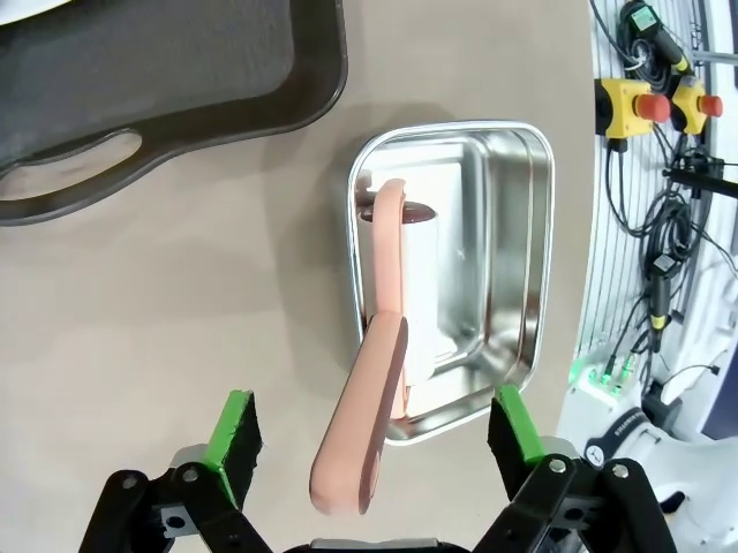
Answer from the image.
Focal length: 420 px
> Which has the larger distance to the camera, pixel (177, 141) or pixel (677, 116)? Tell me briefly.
I'd go with pixel (677, 116).
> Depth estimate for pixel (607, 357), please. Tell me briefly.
65.3 centimetres from the camera.
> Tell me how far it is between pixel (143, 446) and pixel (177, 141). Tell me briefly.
I'd say 19.7 centimetres.
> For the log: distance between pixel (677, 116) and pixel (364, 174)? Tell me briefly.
Somewhere around 66.2 centimetres.
